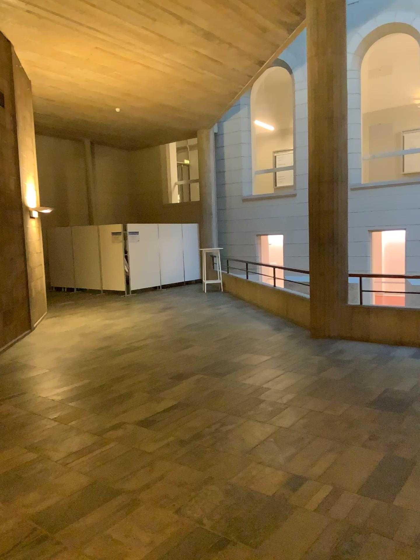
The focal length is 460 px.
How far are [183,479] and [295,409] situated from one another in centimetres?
143

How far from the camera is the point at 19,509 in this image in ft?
8.70

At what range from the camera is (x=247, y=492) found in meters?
2.76

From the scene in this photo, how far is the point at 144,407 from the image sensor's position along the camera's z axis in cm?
416

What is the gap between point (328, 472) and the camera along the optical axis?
116 inches

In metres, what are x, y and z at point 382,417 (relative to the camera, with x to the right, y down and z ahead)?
(1.41, 1.17, 3.77)

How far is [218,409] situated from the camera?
13.4 ft

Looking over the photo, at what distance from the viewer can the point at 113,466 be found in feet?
10.2

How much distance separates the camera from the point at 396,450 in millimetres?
3209

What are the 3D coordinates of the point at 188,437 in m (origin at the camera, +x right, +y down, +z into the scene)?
(-0.16, 1.24, 3.53)

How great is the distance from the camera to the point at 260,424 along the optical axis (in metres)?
3.73

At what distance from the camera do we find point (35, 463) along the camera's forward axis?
126 inches

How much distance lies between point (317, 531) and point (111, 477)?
1321mm

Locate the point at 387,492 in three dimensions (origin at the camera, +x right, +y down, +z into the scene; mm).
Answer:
(1039, 1274, 2713)
